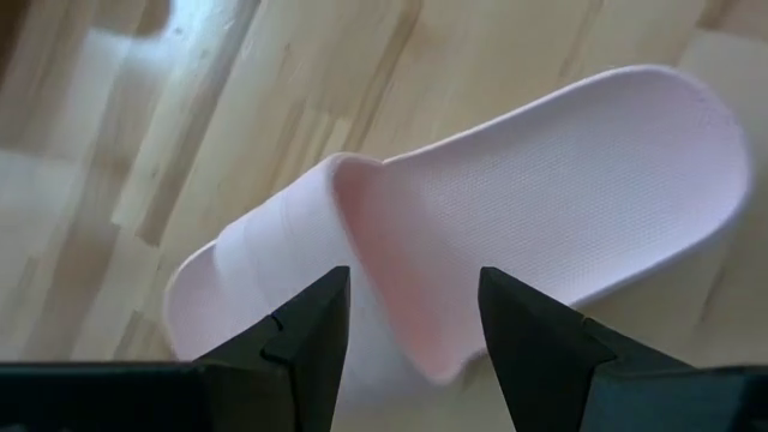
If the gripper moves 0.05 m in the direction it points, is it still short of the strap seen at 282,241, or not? no
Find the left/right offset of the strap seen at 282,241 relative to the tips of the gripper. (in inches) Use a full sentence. The lateral move that lines the hand up with the strap seen at 282,241 is 1.9 in left.
